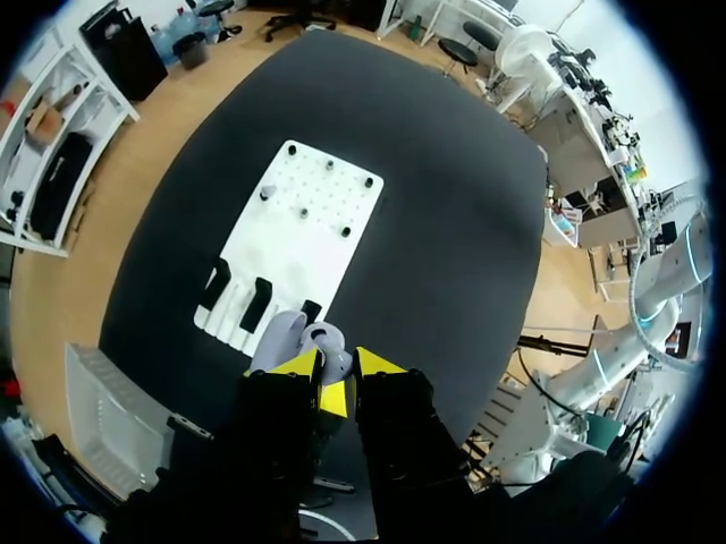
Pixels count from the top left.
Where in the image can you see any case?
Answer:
(297, 341)
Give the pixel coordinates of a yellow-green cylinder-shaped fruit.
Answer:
The camera can't see the yellow-green cylinder-shaped fruit from here.
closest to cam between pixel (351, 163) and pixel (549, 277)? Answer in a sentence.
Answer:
Pixel (351, 163) is nearer.
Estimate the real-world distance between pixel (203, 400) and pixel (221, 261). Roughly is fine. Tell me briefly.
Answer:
Roughly 0.21 meters in a straight line.
